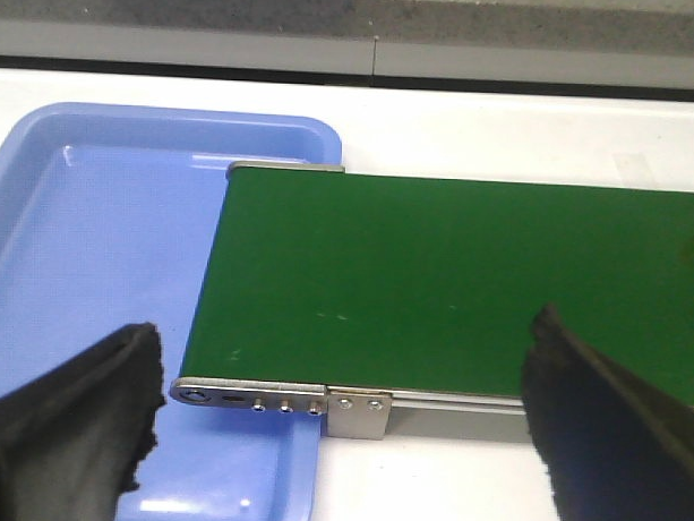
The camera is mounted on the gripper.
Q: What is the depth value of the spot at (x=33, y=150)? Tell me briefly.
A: The spot at (x=33, y=150) sits about 438 millimetres away.
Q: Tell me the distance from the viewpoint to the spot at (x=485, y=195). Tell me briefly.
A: It's roughly 365 millimetres from the lens.
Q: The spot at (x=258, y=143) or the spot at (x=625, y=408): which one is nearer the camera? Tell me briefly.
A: Going with the spot at (x=625, y=408).
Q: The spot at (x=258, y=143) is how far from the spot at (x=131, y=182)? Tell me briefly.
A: Estimated: 106 millimetres.
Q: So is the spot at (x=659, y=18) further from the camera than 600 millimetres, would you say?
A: no
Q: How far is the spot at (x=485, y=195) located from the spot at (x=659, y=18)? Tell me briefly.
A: Around 242 millimetres, point to point.
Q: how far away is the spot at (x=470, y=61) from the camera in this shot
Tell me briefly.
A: It's roughly 501 millimetres from the lens.
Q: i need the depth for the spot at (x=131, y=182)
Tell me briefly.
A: Roughly 445 millimetres.
